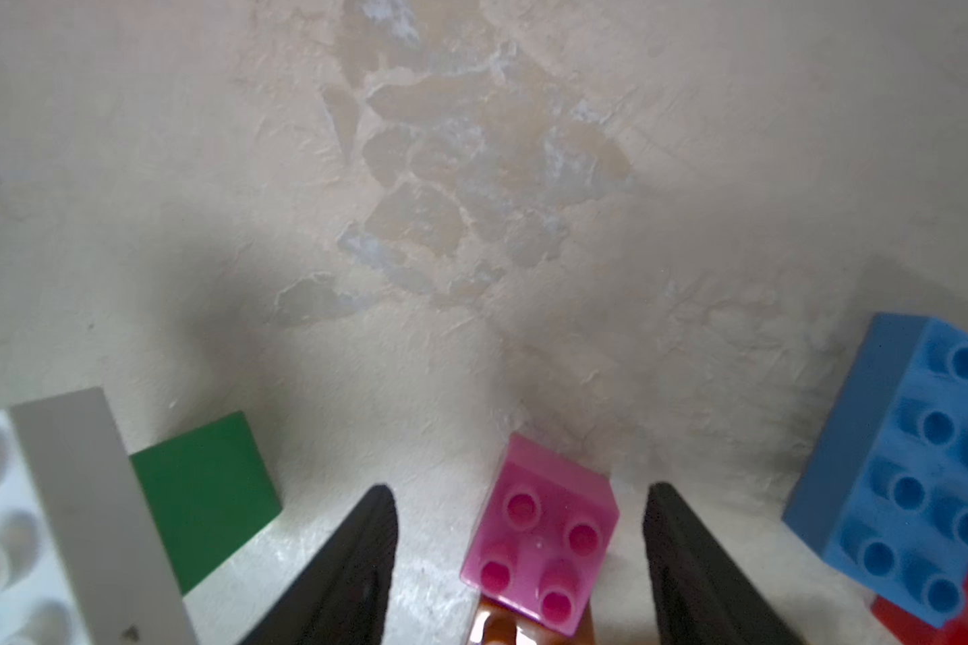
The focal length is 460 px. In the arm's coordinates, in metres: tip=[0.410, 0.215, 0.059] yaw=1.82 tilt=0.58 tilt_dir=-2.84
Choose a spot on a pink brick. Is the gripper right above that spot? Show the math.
Pink brick: pixel (542, 547)
Going straight down, the gripper lands at: (525, 480)
Offset right in the picture ≈ 0.004 m
Offset up in the picture ≈ -0.016 m
Picture right, in the arm's axes = (cos(yaw), sin(yaw)) = (cos(1.82), sin(1.82)) = (-0.247, 0.969)
Picture up, in the arm's axes = (-sin(yaw), cos(yaw)) = (-0.969, -0.247)
Move = offset right × picture right + offset up × picture up = 0.004 × (-0.247, 0.969) + (-0.016) × (-0.969, -0.247) = (0.015, 0.008) m
New position = tip + move = (0.410, 0.215) + (0.015, 0.008) = (0.425, 0.223) m
Length of the move = √(0.015² + 0.008²) = 0.017 m
Lined up (within 0.02 m)? 0.017 < 0.02, so yes
